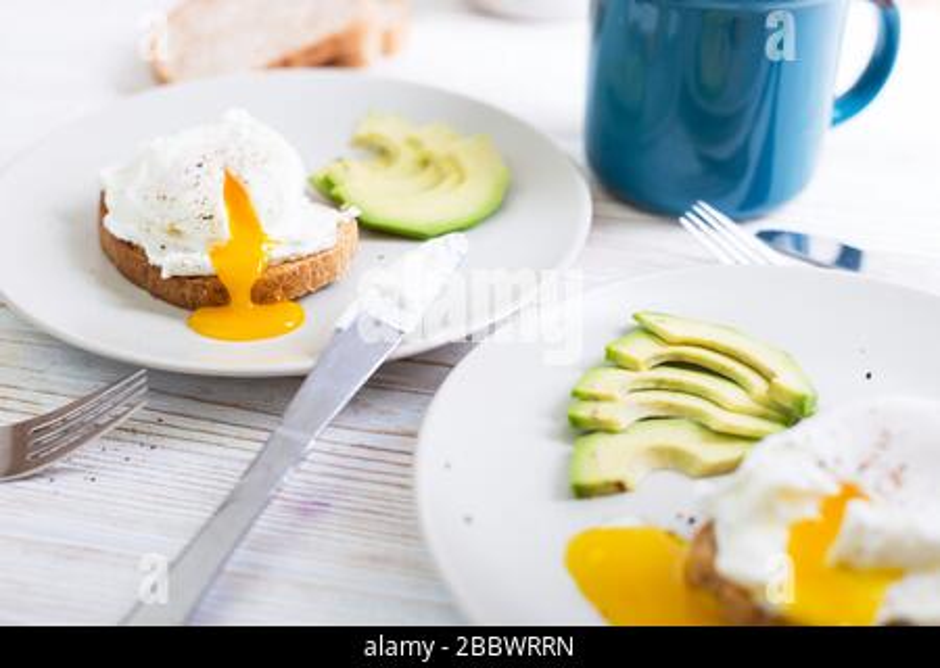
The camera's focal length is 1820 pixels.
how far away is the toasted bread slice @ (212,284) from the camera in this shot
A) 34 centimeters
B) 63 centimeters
B
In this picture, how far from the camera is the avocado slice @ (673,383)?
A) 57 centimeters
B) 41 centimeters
A
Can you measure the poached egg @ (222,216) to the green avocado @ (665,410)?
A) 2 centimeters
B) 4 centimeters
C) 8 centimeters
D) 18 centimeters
D
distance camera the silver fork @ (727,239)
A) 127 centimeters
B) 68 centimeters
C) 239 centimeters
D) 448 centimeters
B
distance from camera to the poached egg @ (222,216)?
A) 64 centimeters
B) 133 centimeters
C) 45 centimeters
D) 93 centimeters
A
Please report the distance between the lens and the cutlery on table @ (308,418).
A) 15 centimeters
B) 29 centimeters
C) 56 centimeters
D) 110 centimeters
C
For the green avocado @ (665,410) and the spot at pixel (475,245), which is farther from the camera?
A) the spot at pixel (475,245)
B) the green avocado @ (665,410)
A
